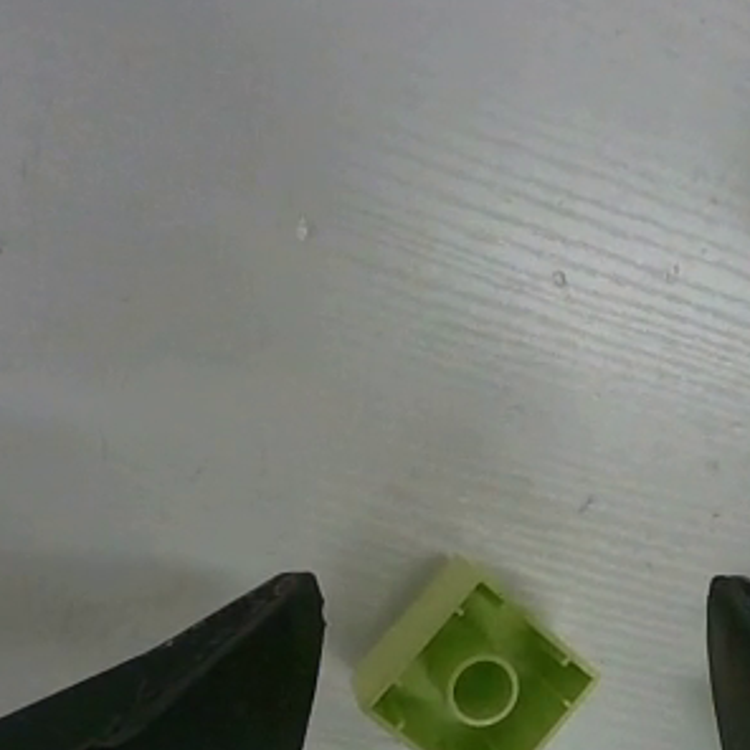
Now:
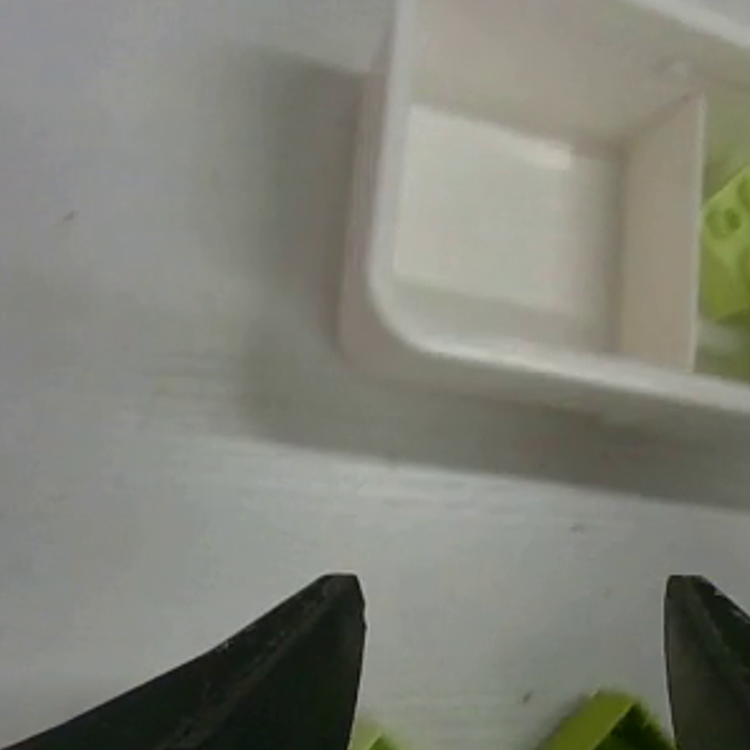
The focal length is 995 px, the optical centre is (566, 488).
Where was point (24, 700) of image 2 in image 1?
[535, 487]
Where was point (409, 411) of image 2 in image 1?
out of view
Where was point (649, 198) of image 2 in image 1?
out of view
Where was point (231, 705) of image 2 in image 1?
on the gripper
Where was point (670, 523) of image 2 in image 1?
out of view
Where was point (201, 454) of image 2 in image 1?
out of view
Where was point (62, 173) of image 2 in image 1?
out of view
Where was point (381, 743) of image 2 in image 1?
out of view
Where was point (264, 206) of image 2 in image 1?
out of view
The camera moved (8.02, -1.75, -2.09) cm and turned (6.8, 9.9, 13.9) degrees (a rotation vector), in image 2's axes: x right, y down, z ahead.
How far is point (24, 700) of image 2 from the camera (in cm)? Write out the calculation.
Same point in image 1: (535, 487)
Lens distortion: small
With the camera's turn undone = (535, 487) rotated by (-6.8, -9.9, -13.9) degrees = (376, 635)
Disparity in x = 376 - 24 = 352 px
Pixels from centre = 376 - 566 = -190 px
Depth = (focal length * move right - pixels from centre * move ahead) / disparity = (995 * 8.02 - (-190) * (-2.09)) / 352 = (7979.9 - 397.1) / 352 = 7582.8 / 352 = 21.5 cm
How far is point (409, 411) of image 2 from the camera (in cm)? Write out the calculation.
Same point in image 1: out of view, so can't triangulate
Depth by eye ~ 25.8 cm
